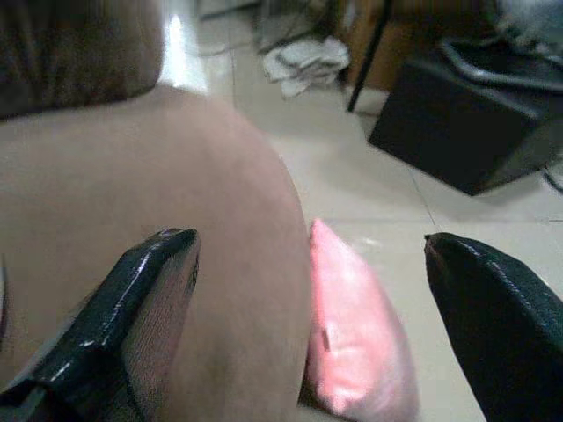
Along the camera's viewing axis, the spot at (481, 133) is 101 cm out.
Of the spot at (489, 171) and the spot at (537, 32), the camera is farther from the spot at (489, 171).
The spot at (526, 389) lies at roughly 7 cm from the camera.
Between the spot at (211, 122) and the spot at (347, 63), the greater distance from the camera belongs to the spot at (347, 63).
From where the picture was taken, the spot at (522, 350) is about 7 cm away.
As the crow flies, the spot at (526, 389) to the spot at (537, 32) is 116 cm.
